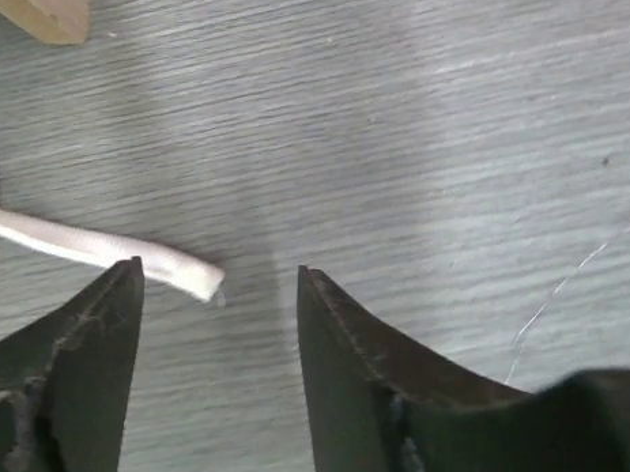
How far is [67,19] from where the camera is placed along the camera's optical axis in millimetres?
164

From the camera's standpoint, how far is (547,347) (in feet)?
0.637

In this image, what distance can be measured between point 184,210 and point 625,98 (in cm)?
14.0

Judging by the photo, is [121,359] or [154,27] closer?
[121,359]

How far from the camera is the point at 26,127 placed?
0.596 ft

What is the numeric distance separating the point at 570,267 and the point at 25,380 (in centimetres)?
16.7

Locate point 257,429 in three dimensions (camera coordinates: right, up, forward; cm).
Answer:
(-1.9, -6.2, 19.0)

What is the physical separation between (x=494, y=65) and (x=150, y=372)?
14.5cm

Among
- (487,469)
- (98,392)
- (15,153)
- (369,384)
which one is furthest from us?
(15,153)

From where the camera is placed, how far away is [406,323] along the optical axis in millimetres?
191

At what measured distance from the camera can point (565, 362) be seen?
195 millimetres

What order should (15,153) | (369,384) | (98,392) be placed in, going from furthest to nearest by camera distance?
(15,153) > (98,392) > (369,384)

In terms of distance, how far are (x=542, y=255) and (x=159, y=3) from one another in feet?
0.473

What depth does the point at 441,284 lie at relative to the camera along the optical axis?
0.628 ft

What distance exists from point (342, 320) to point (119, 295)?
1.82 inches

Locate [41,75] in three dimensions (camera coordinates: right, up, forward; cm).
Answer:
(-9.0, 5.3, 18.1)

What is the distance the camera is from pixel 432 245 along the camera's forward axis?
0.626 feet

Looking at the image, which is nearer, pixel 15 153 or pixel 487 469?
pixel 487 469

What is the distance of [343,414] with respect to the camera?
0.095 m

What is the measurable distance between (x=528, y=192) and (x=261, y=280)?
0.087 metres

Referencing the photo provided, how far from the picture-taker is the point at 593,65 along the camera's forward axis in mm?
191

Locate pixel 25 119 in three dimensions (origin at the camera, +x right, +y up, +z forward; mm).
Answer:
(-96, 39, 181)

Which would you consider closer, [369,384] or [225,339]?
[369,384]
